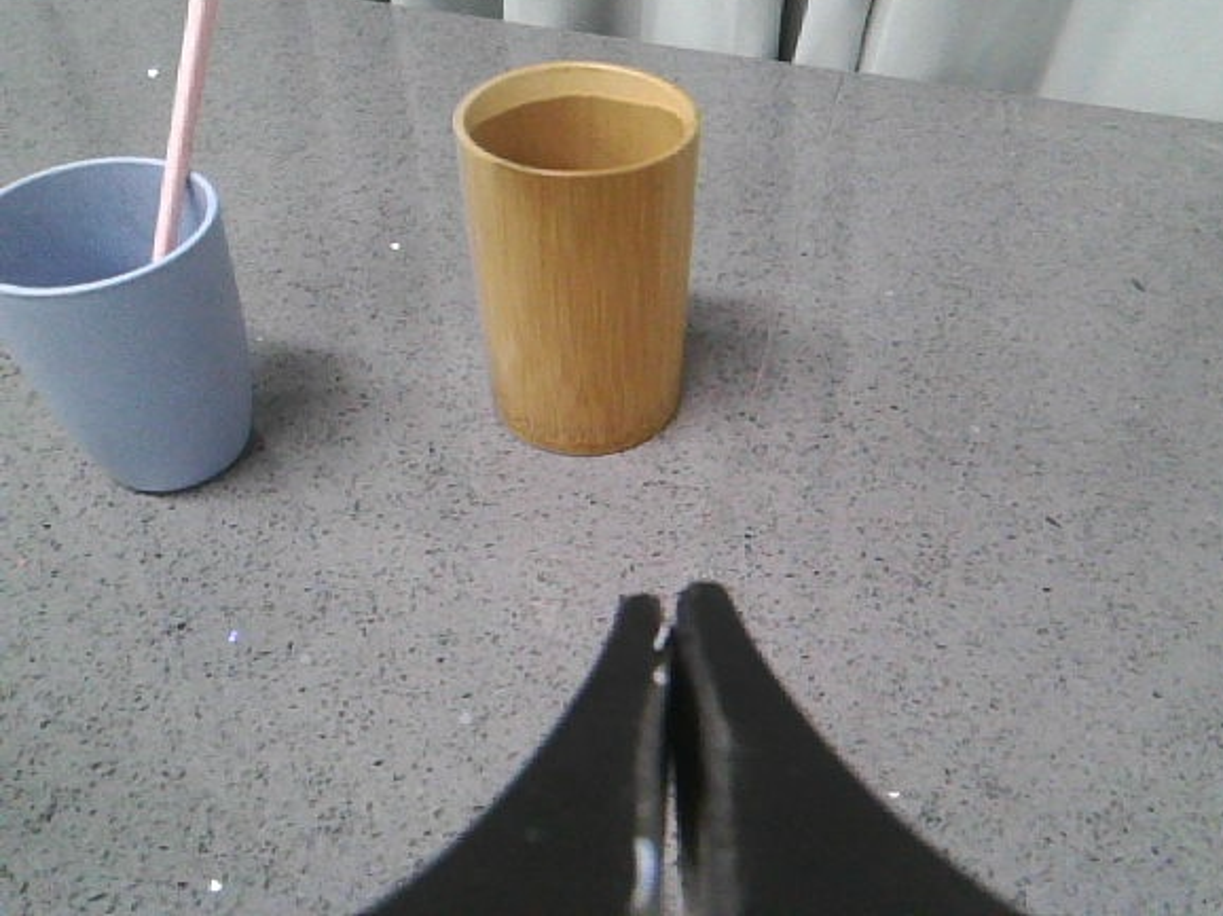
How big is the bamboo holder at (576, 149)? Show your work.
Real span ≈ 14.5 cm
Opposite edges: (575, 64), (575, 453)
Apparent span = 453 - 64 = 389 px
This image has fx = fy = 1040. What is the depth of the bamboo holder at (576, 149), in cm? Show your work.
Distance = focal length × real span / apparent span = 1040 × 14.5 / 389 = 38.8 cm
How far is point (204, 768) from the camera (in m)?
0.31
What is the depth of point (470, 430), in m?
0.42
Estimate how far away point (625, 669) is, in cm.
9.3
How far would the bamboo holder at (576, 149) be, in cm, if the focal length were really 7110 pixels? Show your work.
Distance = focal length × real span / apparent span = 7110 × 14.5 / 389 = 265.0 cm
